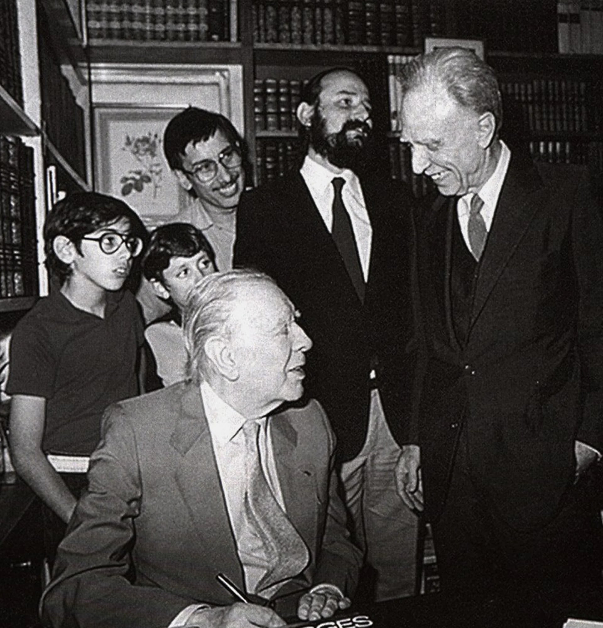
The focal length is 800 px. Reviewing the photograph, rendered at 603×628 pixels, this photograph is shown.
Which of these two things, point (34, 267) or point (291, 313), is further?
point (34, 267)

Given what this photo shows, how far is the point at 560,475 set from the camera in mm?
1757

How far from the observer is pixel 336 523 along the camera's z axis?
1551 mm

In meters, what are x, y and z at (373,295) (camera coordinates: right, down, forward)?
(0.20, -0.05, 2.25)

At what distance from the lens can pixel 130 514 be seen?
1.34m

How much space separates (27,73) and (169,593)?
1.50 meters

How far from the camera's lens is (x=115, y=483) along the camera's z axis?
52.1 inches

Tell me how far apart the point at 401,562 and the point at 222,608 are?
1.34 meters

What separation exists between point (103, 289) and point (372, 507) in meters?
1.00

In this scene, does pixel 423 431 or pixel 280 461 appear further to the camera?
pixel 423 431

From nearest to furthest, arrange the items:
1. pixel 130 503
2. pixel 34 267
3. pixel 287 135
pixel 130 503, pixel 34 267, pixel 287 135

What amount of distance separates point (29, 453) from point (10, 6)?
1135 mm

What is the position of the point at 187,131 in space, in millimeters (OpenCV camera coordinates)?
(-382, -613, 2693)

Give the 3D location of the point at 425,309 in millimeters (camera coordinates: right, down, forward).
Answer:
(297, -10, 1927)

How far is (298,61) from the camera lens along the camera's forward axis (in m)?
3.55

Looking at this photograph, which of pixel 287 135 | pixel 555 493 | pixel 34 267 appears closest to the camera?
pixel 555 493

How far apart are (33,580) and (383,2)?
108 inches

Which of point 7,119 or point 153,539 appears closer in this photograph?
point 153,539

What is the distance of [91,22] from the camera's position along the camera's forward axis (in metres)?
3.38

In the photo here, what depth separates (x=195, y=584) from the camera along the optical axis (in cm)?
136

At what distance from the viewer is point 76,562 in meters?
1.25

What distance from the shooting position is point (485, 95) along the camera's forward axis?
177cm

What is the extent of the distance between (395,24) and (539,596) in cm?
293
